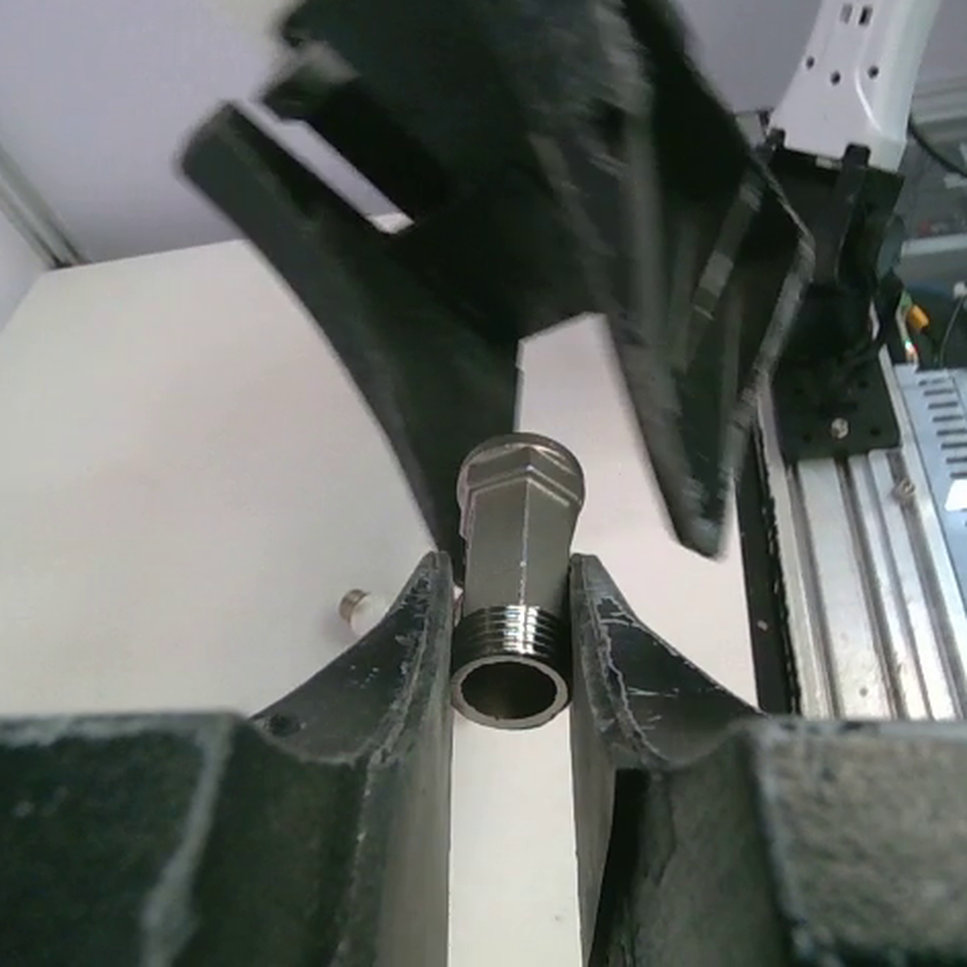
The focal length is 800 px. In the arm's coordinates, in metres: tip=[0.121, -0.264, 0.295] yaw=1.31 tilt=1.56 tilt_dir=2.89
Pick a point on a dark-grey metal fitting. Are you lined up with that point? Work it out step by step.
Dark-grey metal fitting: pixel (517, 484)
Going straight down, the gripper lands at: (514, 576)
Error right in the picture ≈ 0.003 m
Error up in the picture ≈ 0.013 m
Picture right, in the arm's axes = (cos(yaw), sin(yaw)) = (cos(1.31), sin(1.31)) = (0.258, 0.966)
Picture up, in the arm's axes = (-sin(yaw), cos(yaw)) = (-0.966, 0.258)
Move = error right × picture right + error up × picture up = 0.003 × (0.258, 0.966) + 0.013 × (-0.966, 0.258) = (-0.012, 0.006) m
New position = tip + move = (0.121, -0.264) + (-0.012, 0.006) = (0.109, -0.258) m
Length of the move = √((-0.012)² + 0.006²) = 0.013 m
Lined up (within 0.02 m)? 0.013 < 0.02, so yes
